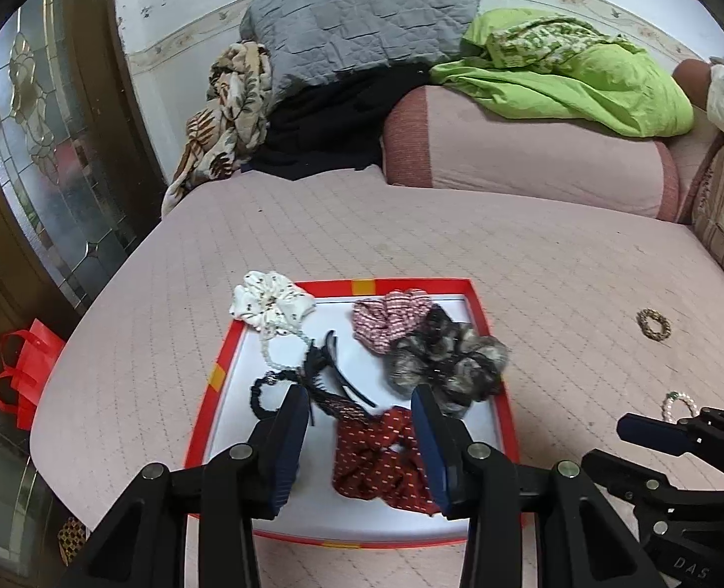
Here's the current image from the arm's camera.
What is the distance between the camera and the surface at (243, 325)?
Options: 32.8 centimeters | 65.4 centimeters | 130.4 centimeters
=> 32.8 centimeters
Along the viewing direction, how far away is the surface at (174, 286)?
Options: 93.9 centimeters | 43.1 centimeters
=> 43.1 centimeters
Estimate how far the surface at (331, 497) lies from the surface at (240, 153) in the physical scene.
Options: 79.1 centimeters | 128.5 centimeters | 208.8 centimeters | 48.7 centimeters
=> 79.1 centimeters
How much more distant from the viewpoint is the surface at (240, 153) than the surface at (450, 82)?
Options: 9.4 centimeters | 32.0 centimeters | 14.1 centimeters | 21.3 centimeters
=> 14.1 centimeters
